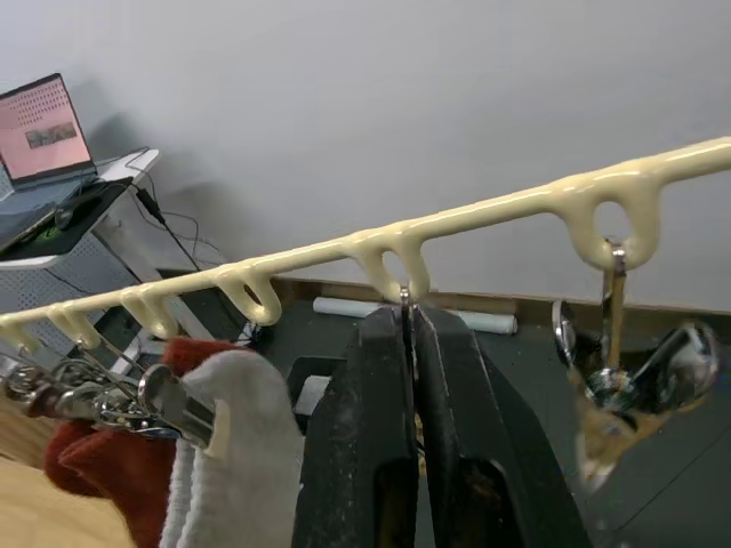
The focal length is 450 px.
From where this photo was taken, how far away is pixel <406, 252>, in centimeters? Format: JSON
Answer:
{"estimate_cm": 10.5}
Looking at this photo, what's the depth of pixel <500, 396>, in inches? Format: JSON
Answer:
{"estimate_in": 2.7}
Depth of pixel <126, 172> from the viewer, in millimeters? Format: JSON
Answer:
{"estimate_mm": 1016}
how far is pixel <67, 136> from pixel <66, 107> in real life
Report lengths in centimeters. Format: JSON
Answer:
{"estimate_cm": 6.7}
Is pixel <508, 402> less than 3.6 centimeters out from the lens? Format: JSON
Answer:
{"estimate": false}
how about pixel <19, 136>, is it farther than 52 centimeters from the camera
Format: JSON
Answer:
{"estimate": true}
